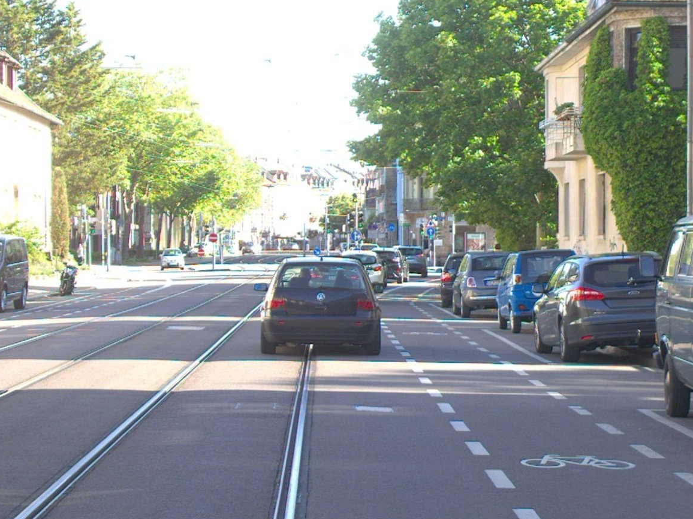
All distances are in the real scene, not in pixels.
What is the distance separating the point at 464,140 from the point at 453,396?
42.8 meters

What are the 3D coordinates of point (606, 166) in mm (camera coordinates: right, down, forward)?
(6853, -2432, 54213)

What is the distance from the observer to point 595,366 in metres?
27.9

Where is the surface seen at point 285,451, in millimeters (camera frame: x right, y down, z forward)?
(-470, 1454, 15640)

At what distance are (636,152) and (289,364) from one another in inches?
789

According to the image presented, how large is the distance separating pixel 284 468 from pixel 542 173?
47389 mm

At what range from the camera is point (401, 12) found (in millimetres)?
67347

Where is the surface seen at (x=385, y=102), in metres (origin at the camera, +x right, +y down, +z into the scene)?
(1.26, -5.05, 66.18)

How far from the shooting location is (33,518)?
11780 millimetres

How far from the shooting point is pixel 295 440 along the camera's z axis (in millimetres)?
16723

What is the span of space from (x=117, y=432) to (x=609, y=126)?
98.5 feet

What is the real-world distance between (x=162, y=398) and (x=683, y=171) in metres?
26.2

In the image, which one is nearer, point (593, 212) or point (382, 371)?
point (382, 371)

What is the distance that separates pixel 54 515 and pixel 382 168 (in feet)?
184

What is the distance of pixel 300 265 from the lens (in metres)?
28.5

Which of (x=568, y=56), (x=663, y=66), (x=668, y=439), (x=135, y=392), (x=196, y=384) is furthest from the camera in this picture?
(x=568, y=56)

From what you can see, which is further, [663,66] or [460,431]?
[663,66]

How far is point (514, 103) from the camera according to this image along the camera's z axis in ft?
205

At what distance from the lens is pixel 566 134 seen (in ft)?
197

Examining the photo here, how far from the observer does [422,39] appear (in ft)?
213

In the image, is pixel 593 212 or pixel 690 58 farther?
pixel 593 212

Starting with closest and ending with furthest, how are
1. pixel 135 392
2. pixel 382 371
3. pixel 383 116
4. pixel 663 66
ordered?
pixel 135 392, pixel 382 371, pixel 663 66, pixel 383 116

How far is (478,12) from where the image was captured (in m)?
65.0
